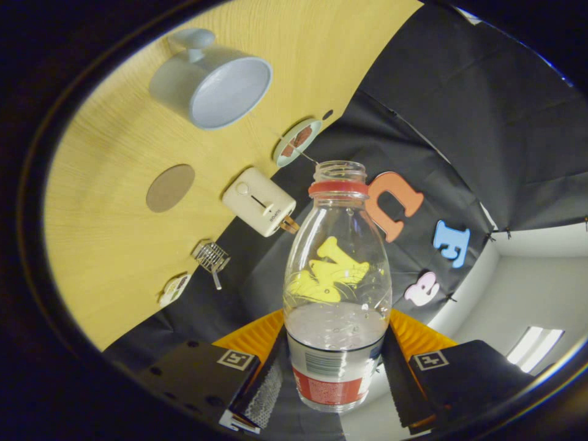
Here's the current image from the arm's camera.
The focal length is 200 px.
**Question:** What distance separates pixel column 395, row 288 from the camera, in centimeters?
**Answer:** 96

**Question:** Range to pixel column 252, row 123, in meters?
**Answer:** 0.33

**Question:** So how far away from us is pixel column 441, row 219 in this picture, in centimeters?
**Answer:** 93

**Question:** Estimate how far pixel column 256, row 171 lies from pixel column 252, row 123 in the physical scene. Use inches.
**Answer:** 7

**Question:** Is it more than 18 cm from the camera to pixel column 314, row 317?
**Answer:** No.

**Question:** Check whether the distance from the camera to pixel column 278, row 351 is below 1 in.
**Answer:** No.

